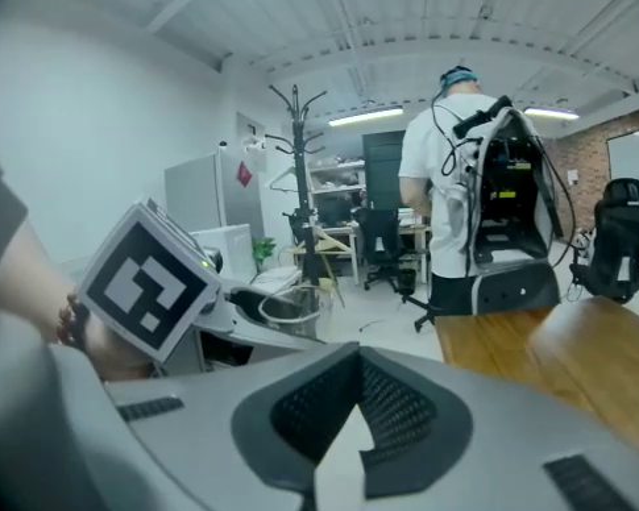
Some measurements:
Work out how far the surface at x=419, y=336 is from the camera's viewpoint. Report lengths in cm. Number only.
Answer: 141.2
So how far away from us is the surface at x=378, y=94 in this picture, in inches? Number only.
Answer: 99.4
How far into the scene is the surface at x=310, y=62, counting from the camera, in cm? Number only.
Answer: 176.4
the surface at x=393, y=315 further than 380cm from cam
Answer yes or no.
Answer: no
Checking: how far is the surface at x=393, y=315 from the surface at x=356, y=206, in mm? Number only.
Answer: 2230
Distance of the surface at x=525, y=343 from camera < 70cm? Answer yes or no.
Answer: yes
